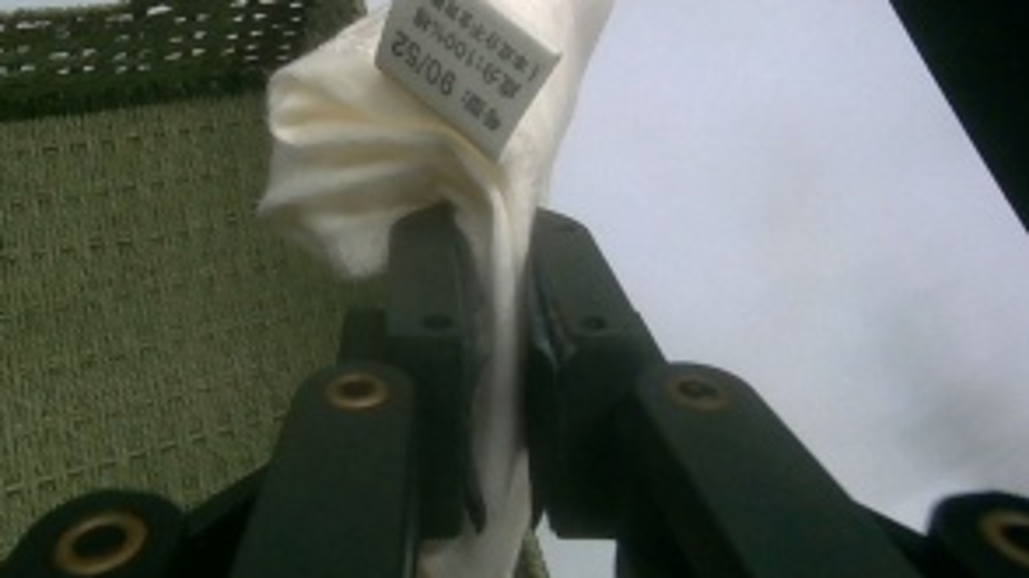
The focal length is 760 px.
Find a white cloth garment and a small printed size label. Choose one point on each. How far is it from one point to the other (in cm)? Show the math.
White cloth garment: pixel (369, 162), depth ≈ 10.6 cm
Small printed size label: pixel (456, 54), depth ≈ 9.3 cm
Difference across the image ≈ 1.7 cm
Depth difference = 10.6 − 9.3 = 1.3 cm
Straight-line distance = √(difference across the image² + depth difference²) = √(1.7² + 1.3²) = 2.1 cm
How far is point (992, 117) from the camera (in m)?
1.032
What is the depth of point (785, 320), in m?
0.489
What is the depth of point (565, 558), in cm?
38.3
